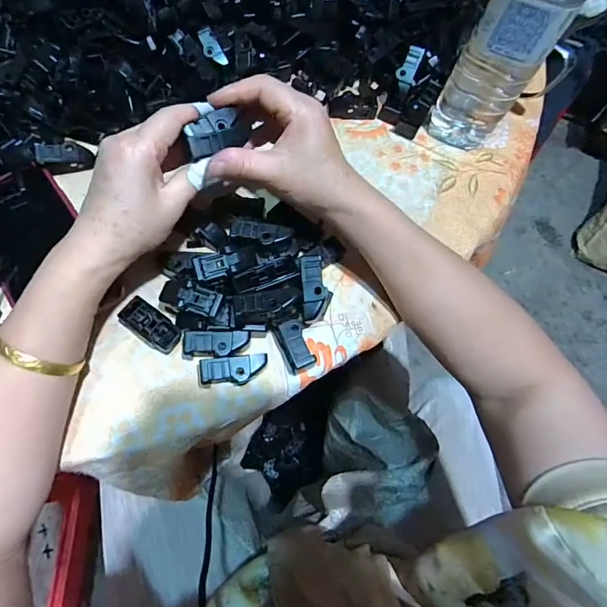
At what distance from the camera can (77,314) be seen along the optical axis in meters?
0.264

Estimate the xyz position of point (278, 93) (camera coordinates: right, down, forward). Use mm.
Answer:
(-17, -140, 271)

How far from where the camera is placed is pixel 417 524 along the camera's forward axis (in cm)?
53.9

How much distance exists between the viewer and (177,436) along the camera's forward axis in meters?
0.312

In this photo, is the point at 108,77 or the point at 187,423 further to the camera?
the point at 108,77

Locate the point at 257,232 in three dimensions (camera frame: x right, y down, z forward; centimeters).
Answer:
(-3.6, -5.5, 32.3)

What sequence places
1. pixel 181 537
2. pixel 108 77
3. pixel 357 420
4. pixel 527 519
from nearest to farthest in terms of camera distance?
pixel 527 519
pixel 108 77
pixel 181 537
pixel 357 420

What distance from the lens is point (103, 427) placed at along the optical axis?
0.306m

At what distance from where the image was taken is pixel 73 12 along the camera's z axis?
35.0cm

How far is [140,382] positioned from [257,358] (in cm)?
8.9

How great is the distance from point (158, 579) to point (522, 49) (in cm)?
61.0

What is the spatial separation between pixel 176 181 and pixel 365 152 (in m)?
0.217

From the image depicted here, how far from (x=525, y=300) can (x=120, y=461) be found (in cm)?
127.3

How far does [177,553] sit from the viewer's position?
49.3 centimetres

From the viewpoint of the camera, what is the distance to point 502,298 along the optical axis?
341 millimetres

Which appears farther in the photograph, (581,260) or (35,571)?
(581,260)

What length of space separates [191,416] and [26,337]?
0.123 m

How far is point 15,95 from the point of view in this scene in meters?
0.353

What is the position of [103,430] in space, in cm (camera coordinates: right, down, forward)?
(-14.1, 8.8, 30.5)

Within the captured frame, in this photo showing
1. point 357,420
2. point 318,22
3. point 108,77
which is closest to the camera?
point 108,77

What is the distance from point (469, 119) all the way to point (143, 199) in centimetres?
34.1

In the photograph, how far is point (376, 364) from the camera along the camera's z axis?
0.617m

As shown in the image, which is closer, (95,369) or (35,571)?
(95,369)
